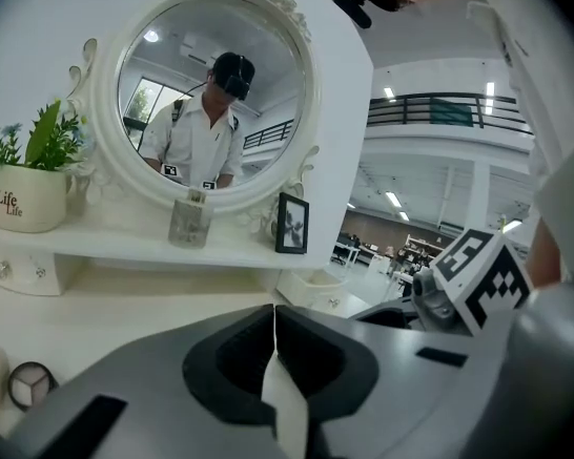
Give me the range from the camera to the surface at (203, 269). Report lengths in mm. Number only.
325
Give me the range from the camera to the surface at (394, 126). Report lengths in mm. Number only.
2119
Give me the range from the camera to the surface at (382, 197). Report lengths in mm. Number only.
4541
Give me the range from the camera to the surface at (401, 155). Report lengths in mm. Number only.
2225
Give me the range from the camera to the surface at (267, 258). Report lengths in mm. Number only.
318
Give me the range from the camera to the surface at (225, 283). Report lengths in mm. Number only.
331
